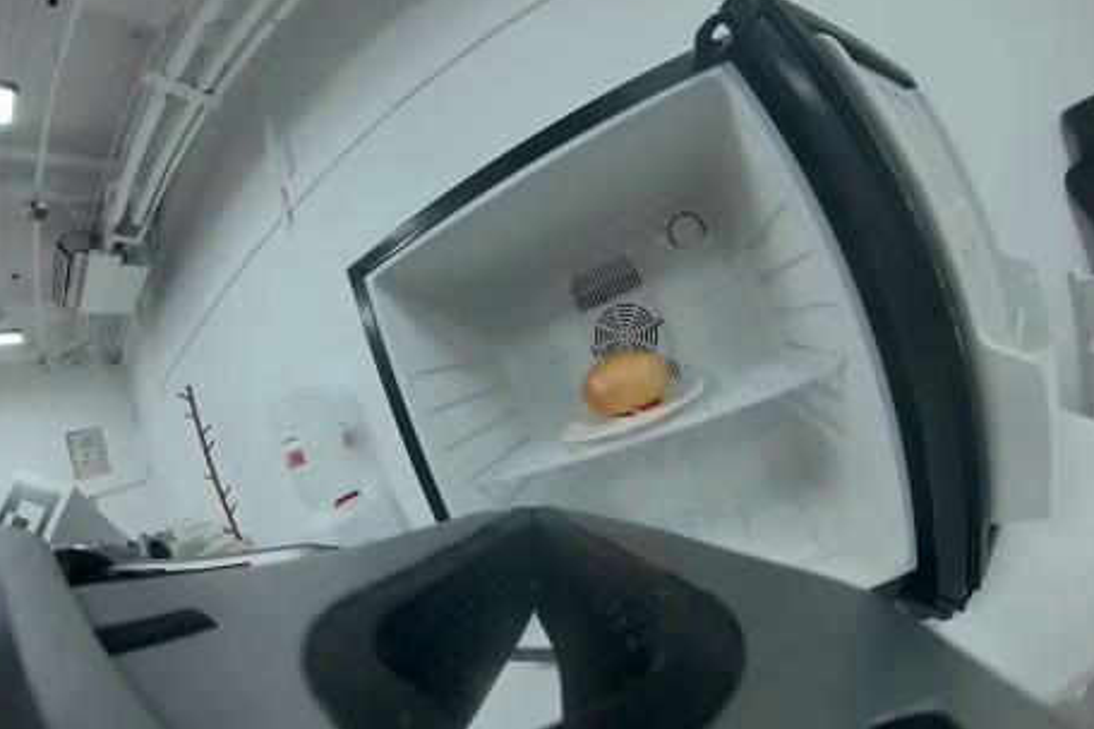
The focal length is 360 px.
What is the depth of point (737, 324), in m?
0.40
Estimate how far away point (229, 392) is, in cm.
168.2
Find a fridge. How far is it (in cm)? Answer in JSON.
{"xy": [766, 212], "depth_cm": 27.1}
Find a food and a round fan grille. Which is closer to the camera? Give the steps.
Food: pixel (627, 384), depth ≈ 34.3 cm
Round fan grille: pixel (627, 327), depth ≈ 45.0 cm
Depths: 34.3 < 45.0
Closer to the camera: food
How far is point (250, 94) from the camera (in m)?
1.43
